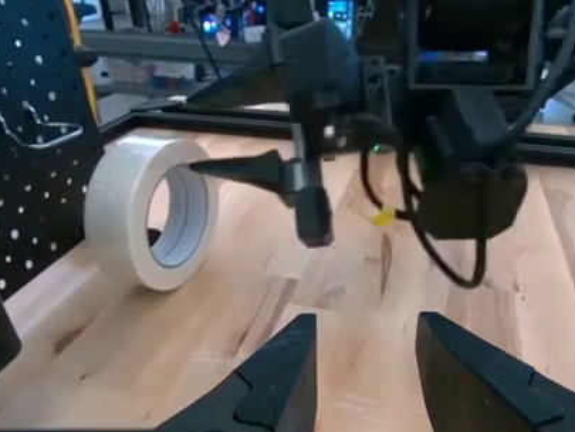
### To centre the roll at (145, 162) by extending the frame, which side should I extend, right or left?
left

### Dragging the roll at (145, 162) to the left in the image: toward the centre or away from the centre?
away from the centre

